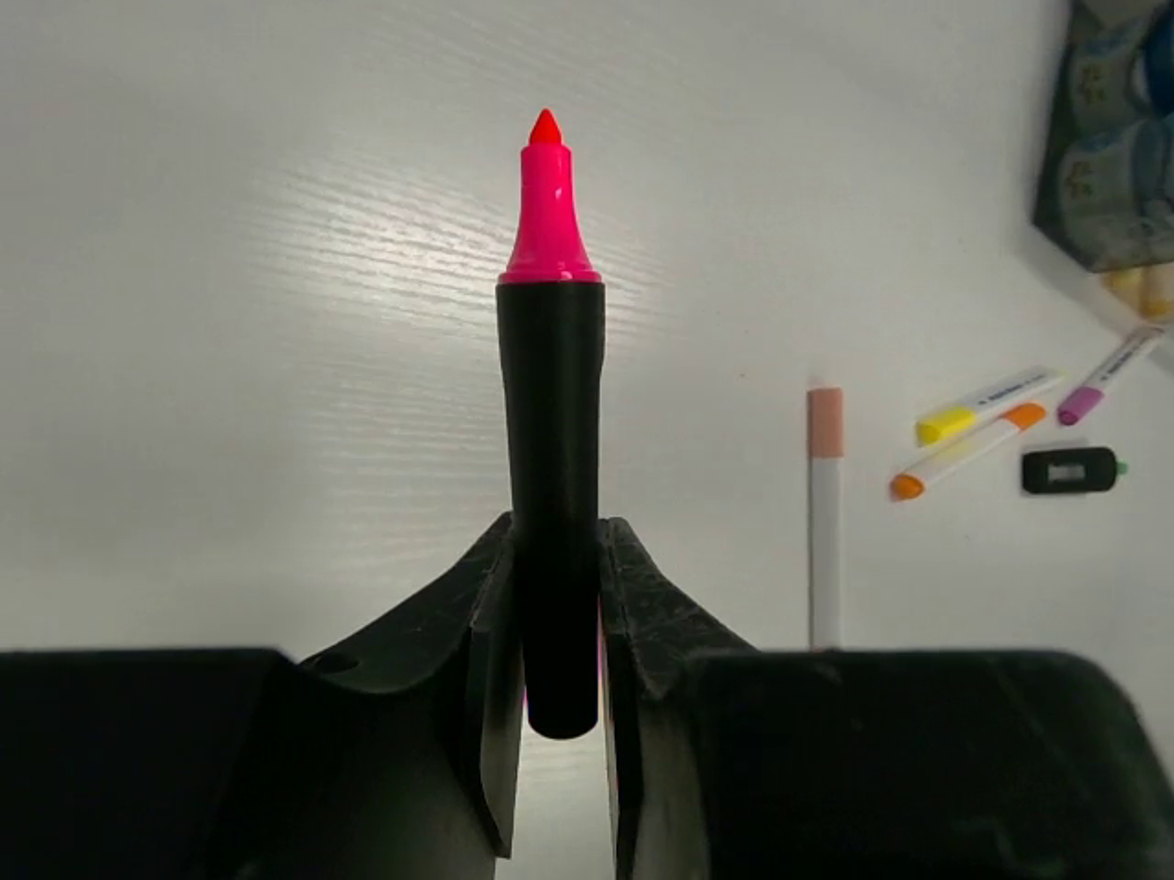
Input: In three-dimensional space, how far apart are the thin yellow pen at (982, 398) and the thin purple pen at (1108, 373), in centimeters? Return JSON.
Output: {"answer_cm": 13.4}
Input: how wide would u say the short black highlighter is
[centimeters] Return JSON.
Output: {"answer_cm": 1.4}
Input: Length of the short black highlighter, in centimeters? Return JSON.
Output: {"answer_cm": 10.3}
Input: Out of the short black highlighter and the thin yellow pen at (982, 398), which is closer in? Return JSON.
Output: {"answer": "short black highlighter"}
Input: I want to know how far the thin pink-and-white pen at (824, 523) is from the short green-capped black marker at (1070, 470). [centimeters] Return JSON.
Output: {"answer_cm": 19.2}
Input: hey which is further back, the thin pink-and-white pen at (824, 523) or the thin purple pen at (1108, 373)
Return JSON.
Output: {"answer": "thin purple pen"}
Input: Estimate the camera's range to the thin orange pen at (958, 459). [centimeters] Return JSON.
Output: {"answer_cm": 35.3}
